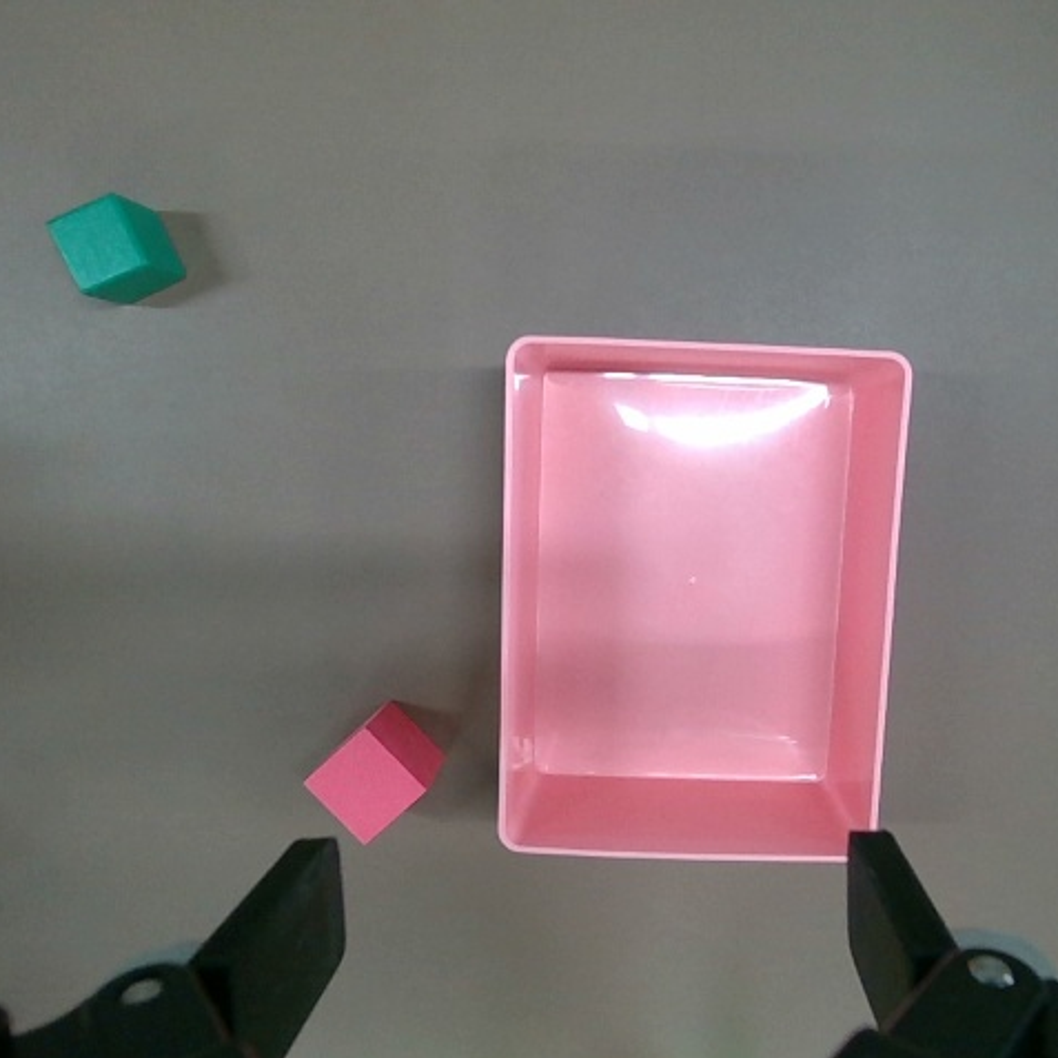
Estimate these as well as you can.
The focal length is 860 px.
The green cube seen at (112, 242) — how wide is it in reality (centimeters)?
approx. 7 cm
